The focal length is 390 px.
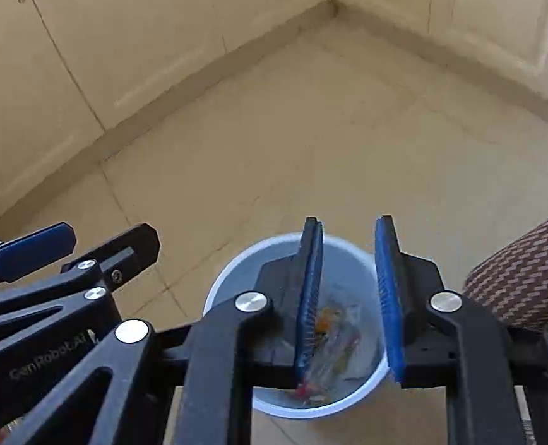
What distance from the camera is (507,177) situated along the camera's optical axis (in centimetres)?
76.7

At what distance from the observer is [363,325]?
0.610 metres

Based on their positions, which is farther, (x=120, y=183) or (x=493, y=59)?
(x=120, y=183)

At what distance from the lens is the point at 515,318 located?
28.3 cm

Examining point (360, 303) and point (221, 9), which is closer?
point (360, 303)

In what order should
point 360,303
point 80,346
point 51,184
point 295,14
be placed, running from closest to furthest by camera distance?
point 80,346, point 360,303, point 51,184, point 295,14

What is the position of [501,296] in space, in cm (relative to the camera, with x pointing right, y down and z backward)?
(19.7, 7.7, -30.4)

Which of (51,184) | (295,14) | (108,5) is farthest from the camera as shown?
(295,14)

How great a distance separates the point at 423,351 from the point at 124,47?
1006mm

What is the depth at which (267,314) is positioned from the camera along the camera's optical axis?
0.083 meters

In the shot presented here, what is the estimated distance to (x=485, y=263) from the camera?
353mm

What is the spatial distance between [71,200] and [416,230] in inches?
35.82

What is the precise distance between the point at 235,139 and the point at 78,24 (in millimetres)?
505

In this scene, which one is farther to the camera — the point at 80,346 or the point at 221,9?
the point at 221,9

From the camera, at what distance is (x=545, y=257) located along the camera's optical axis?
0.789 feet

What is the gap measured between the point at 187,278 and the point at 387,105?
661 millimetres

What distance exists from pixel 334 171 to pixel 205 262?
1.175 ft

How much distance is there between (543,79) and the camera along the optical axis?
718 mm

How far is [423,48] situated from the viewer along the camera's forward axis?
1.010 meters

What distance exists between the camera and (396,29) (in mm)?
1042

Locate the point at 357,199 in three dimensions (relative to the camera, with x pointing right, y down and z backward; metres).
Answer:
(0.180, -0.048, -0.834)

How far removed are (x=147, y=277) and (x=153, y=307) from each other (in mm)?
76

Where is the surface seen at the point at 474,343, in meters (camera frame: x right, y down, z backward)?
(0.036, 0.025, -0.065)
